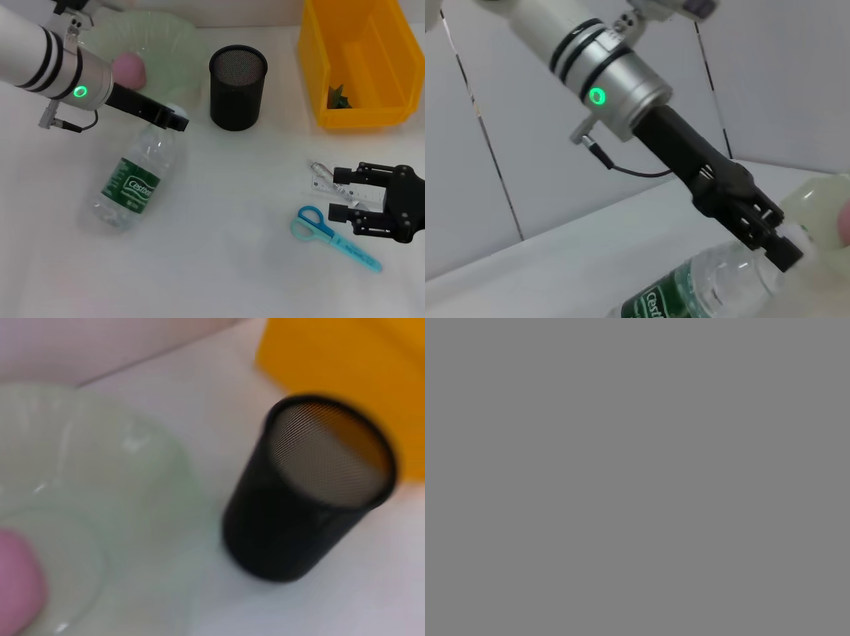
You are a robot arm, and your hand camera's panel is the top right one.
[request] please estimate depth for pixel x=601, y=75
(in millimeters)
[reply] Pixel x=601, y=75 sits about 412mm away.
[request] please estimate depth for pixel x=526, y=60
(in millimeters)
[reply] Pixel x=526, y=60 sits about 888mm away.
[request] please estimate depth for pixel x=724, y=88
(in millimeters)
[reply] Pixel x=724, y=88 sits about 970mm away.
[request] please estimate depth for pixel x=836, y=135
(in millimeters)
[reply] Pixel x=836, y=135 sits about 759mm away.
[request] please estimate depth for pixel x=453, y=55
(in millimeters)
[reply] Pixel x=453, y=55 sits about 848mm away.
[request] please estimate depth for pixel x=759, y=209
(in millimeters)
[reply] Pixel x=759, y=209 sits about 394mm away.
